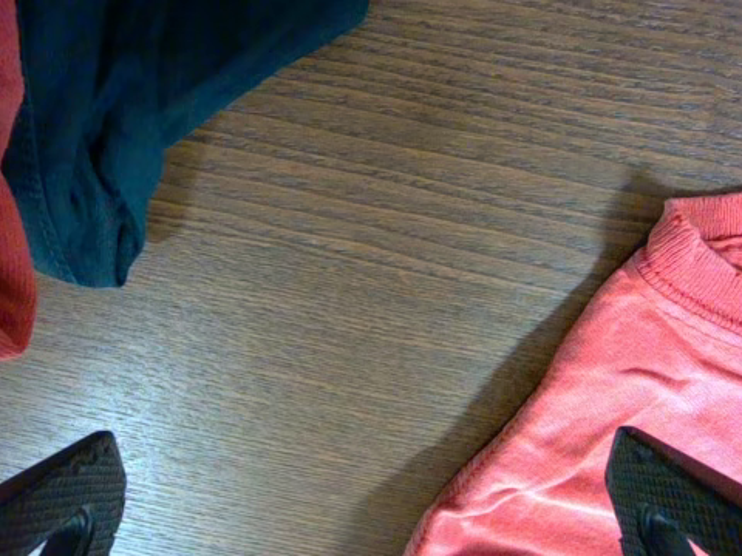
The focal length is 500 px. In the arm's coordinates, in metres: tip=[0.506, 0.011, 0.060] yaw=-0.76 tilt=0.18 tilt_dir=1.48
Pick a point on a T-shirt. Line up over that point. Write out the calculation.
T-shirt: pixel (710, 355)
Where the gripper would land: (391, 320)
Offset right in the picture ≈ 0.095 m
Offset up in the picture ≈ -0.006 m
Picture right, in the arm's axes = (cos(yaw), sin(yaw)) = (cos(-0.76), sin(-0.76)) = (0.725, -0.689)
Picture up, in the arm's axes = (-sin(yaw), cos(yaw)) = (0.689, 0.725)
Move = offset right · picture right + offset up · picture up = 0.095 · (0.725, -0.689) + (-0.006) · (0.689, 0.725) = (0.065, -0.070) m
Target = tip + move = (0.506, 0.011) + (0.065, -0.070) = (0.571, -0.059) m
Length of the move = √(0.065² + (-0.070)²) = 0.096 m
Already lined up (within 0.02 m)? 0.096 ≥ 0.02, so no
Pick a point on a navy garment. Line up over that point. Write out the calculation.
Navy garment: pixel (139, 64)
Where the gripper would land: (391, 320)
Offset right in the picture ≈ -0.061 m
Offset up in the picture ≈ 0.073 m
Picture right, in the arm's axes = (cos(yaw), sin(yaw)) = (cos(-0.76), sin(-0.76)) = (0.725, -0.689)
Picture up, in the arm's axes = (-sin(yaw), cos(yaw)) = (0.689, 0.725)
Move = offset right · picture right + offset up · picture up = -0.061 · (0.725, -0.689) + 0.073 · (0.689, 0.725) = (0.006, 0.095) m
Target = tip + move = (0.506, 0.011) + (0.006, 0.095) = (0.512, 0.106) m
Length of the move = √(0.006² + 0.095²) = 0.095 m
Already lined up (within 0.02 m)? 0.095 ≥ 0.02, so no
